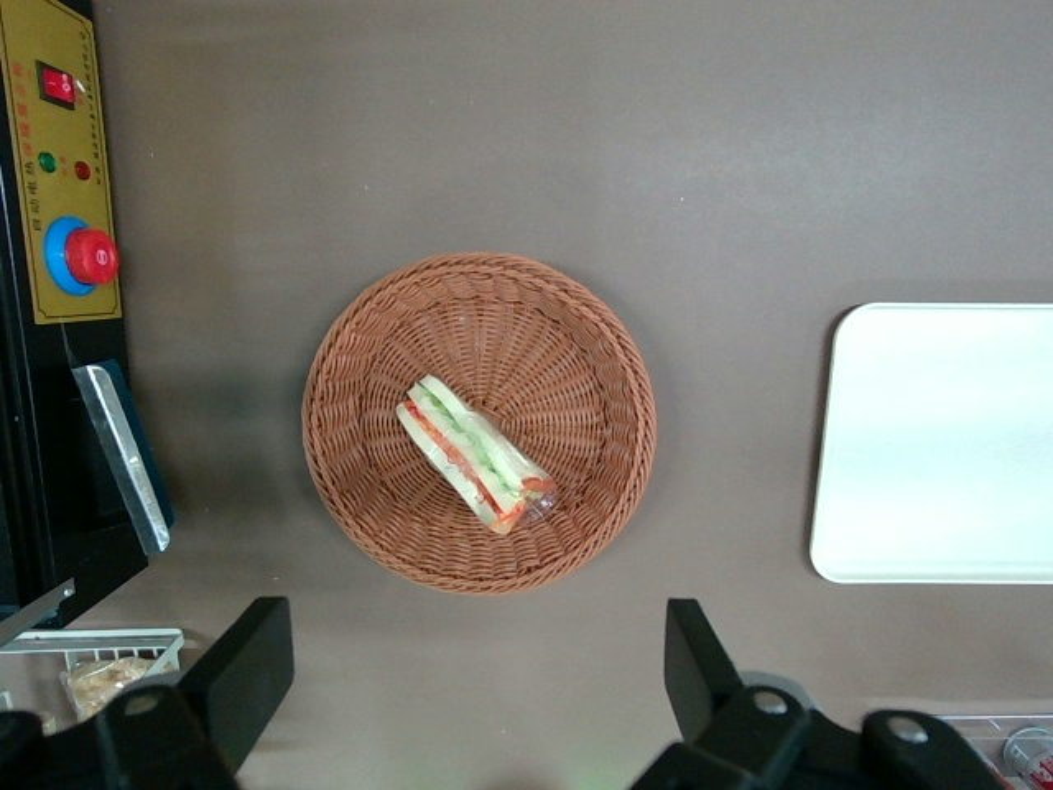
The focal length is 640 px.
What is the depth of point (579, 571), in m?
0.615
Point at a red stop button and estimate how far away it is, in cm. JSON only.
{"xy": [83, 257], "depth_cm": 47.7}
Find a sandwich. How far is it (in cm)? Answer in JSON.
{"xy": [477, 455], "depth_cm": 49.2}
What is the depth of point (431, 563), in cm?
57.0
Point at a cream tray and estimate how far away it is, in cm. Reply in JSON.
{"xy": [940, 440], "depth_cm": 58.0}
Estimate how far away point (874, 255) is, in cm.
54.7
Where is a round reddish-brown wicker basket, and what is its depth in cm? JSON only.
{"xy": [361, 328], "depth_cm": 52.0}
